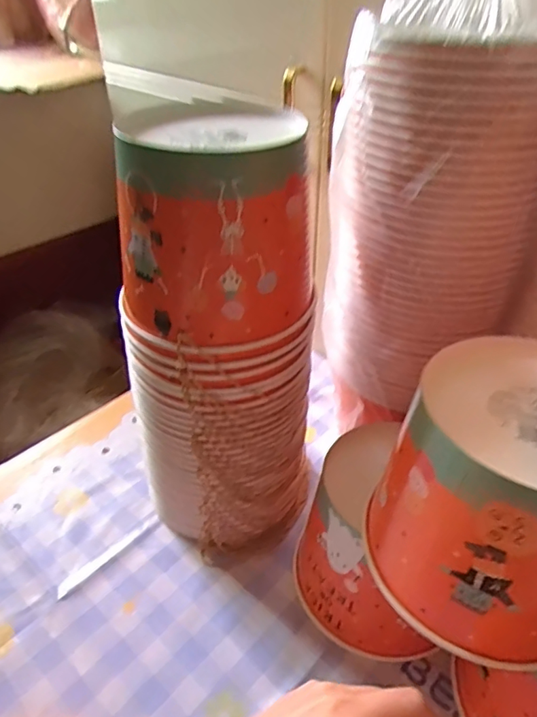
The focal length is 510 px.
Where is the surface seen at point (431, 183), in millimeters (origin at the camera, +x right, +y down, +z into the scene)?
(111, -119, 347)

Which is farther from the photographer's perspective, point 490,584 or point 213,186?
point 213,186

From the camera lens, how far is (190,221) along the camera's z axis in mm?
321

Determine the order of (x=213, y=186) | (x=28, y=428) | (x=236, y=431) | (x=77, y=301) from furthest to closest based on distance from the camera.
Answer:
1. (x=77, y=301)
2. (x=28, y=428)
3. (x=236, y=431)
4. (x=213, y=186)

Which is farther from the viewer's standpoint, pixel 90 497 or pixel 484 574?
pixel 90 497

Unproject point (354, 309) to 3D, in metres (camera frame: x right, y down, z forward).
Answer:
(0.076, -0.044, 0.454)

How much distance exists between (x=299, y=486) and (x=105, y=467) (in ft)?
0.73

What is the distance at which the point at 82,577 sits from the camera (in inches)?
18.75

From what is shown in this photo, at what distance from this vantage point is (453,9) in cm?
34.5

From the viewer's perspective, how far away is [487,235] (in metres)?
0.36

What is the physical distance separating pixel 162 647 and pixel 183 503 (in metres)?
0.12

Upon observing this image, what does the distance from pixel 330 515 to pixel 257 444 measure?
0.09 metres

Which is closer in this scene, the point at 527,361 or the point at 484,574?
the point at 484,574

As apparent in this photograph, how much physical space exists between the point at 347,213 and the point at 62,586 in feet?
1.37

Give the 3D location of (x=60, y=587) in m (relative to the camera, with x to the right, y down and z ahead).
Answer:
(-0.190, 0.209, 0.466)

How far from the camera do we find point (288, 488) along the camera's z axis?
0.50 meters

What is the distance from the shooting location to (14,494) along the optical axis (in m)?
0.54

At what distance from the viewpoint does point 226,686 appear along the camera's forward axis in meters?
0.41

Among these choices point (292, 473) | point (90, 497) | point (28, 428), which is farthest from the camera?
point (28, 428)

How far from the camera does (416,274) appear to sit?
39.4 centimetres

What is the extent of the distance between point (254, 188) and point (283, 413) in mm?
192

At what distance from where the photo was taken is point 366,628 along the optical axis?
418mm

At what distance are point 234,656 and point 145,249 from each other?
1.105 feet
